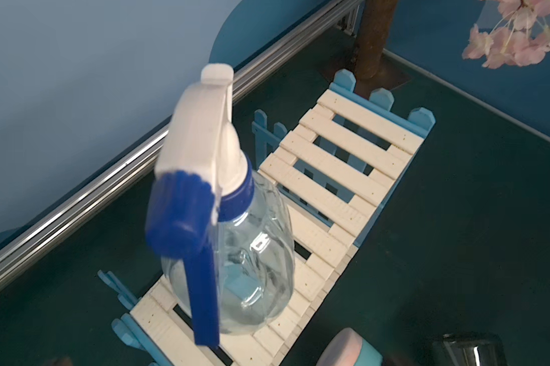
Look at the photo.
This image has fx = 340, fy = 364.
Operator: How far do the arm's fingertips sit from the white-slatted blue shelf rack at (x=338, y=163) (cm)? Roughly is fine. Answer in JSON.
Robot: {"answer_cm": 24}
